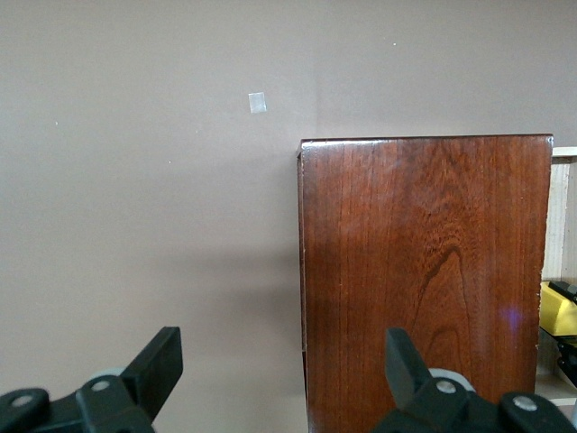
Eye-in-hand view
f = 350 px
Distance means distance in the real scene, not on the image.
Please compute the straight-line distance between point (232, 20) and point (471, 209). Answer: They're about 43.2 cm apart.
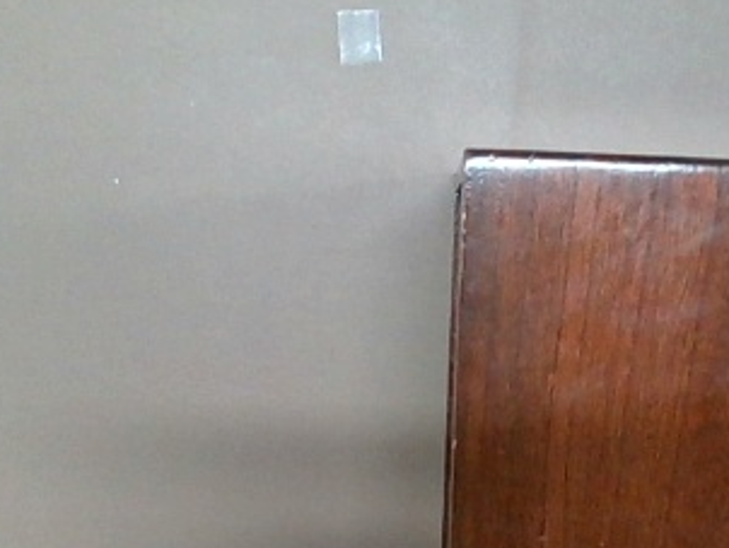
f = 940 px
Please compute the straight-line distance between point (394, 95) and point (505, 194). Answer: They're about 22.3 cm apart.
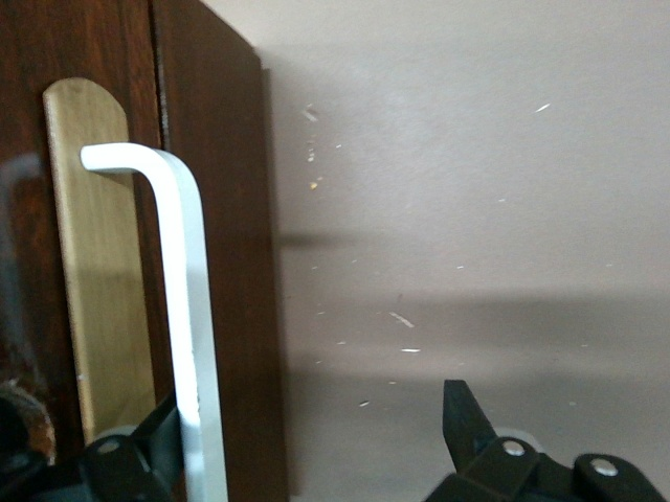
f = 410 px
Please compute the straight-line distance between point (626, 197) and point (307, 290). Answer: They're about 19.5 cm apart.
